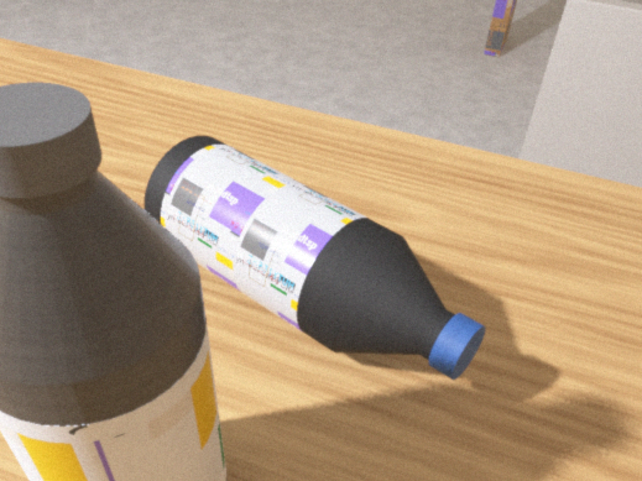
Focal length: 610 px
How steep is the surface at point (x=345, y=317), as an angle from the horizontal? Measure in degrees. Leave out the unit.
73

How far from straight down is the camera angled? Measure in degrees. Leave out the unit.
51

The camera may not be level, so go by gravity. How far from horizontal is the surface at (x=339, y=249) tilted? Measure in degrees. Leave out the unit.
22

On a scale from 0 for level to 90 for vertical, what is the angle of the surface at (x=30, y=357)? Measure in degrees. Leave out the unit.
59

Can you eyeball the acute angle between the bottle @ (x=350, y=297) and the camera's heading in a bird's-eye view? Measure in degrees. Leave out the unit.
52

